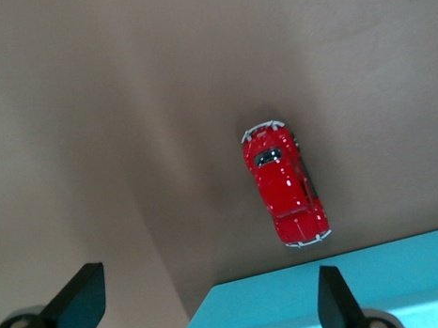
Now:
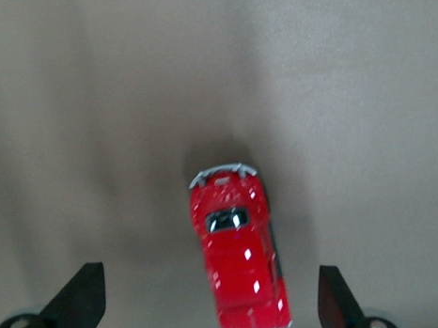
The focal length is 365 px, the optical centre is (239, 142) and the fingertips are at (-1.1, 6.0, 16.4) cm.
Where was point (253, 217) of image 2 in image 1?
[285, 155]
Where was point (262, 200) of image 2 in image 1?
[290, 142]
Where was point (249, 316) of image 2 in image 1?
[296, 223]
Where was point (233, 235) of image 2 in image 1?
[273, 167]
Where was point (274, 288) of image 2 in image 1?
[310, 201]
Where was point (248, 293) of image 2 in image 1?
[291, 207]
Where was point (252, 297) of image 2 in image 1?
[294, 209]
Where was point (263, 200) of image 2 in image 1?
[291, 142]
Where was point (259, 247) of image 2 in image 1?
[293, 174]
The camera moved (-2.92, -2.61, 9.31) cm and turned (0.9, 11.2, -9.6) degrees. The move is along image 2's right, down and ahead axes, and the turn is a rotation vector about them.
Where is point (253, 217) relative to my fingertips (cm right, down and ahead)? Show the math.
Match in image 1: (285, 155)
Lens distortion: small
With the camera's turn undone = (285, 155) rotated by (-0.9, -11.2, 9.6) degrees = (210, 162)
Shift in y = 162 − 217 = -55 px
Pixels from centre = 162 − 142 = 20 px
Depth = (focal length × move down − pixels from centre × move ahead) / shift = (365 × (-2.61) − 20 × 9.31) / (-55) = (-952.65 − 186.2) / (-55) = -1138.85 / (-55) = 20.7 cm
Right of the camera = (x − centre x) × depth / focal length = (253 − 239) × 20.7 / 365 = 0.8 cm
Down from the camera = (y − centre y) × depth / focal length = (217 − 142) × 20.7 / 365 = 4.3 cm
Offset = (right, down, depth) − fingertips = (0.8, 4.3, 20.7) − (-1.1, 6.0, 16.4) = (1.9, -1.7, 4.3) cm
Between the fingers? no
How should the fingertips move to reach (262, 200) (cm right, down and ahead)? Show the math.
Match in image 1: (290, 142)
Lens distortion: small
With the camera's turn undone = (290, 142) rotated by (-0.9, -11.2, 9.6) degrees = (217, 150)
Shift in y = 150 − 200 = -50 px
Pixels from centre = 150 − 142 = 8 px
Depth = (focal length × move down − pixels from centre × move ahead) / shift = (365 × (-2.61) − 8 × 9.31) / (-50) = (-952.65 − 74.48) / (-50) = -1027.13 / (-50) = 20.5 cm
Right of the camera = (x − centre x) × depth / focal length = (262 − 239) × 20.5 / 365 = 1.3 cm
Down from the camera = (y − centre y) × depth / focal length = (200 − 142) × 20.5 / 365 = 3.3 cm
Offset = (right, down, depth) − fingertips = (1.3, 3.3, 20.5) − (-1.1, 6.0, 16.4) = (2.4, -2.7, 4.1) cm
Between the fingers? no
